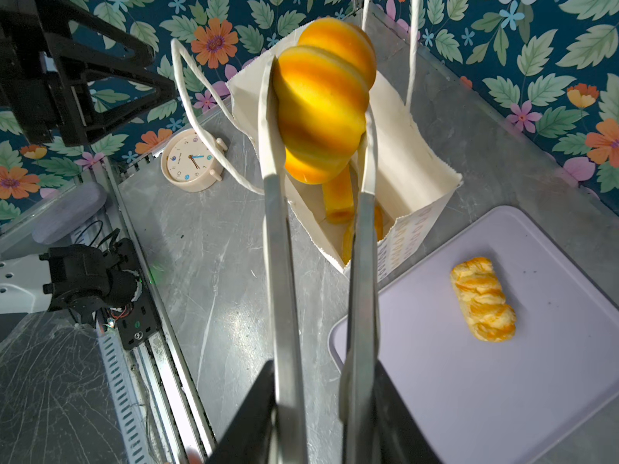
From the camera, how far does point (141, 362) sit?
0.48 meters

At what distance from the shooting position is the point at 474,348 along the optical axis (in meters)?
0.39

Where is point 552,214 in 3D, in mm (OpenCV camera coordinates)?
(402, -27, 413)

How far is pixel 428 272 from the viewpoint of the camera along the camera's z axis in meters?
0.42

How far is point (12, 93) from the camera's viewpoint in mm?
170

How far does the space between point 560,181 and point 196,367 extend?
693 mm

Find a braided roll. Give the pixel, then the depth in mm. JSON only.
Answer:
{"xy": [482, 299], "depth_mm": 362}

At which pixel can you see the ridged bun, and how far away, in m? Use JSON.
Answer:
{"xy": [324, 108], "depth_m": 0.111}

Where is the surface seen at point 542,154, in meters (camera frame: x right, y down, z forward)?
(0.422, -0.131, 0.448)

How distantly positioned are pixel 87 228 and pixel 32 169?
0.531ft

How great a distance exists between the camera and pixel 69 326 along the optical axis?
52.8 centimetres

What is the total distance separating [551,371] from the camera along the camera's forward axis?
14.12 inches

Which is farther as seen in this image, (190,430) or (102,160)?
(102,160)

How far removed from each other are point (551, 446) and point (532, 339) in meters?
0.12

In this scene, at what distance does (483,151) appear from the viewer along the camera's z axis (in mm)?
463

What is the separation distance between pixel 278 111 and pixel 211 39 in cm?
59.0

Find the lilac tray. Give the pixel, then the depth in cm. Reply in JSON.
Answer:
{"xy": [534, 401], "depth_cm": 35.4}

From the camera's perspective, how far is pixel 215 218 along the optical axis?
0.54 m

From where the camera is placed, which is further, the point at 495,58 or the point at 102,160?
the point at 102,160

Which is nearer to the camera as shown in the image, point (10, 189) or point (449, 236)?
point (449, 236)

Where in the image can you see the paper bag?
[414, 172]
